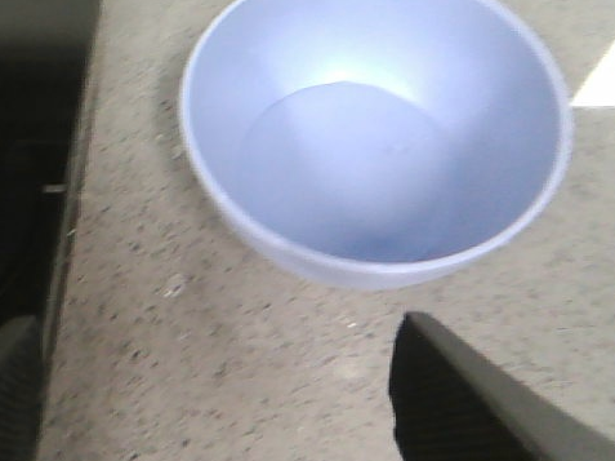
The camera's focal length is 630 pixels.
Left or right: where is the light blue bowl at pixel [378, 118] relative to the jaws?
(A) right
(B) left
A

What distance separates the light blue bowl from the camera?
(A) 136.9 cm
(B) 51.9 cm
(C) 31.9 cm
(D) 84.3 cm
C

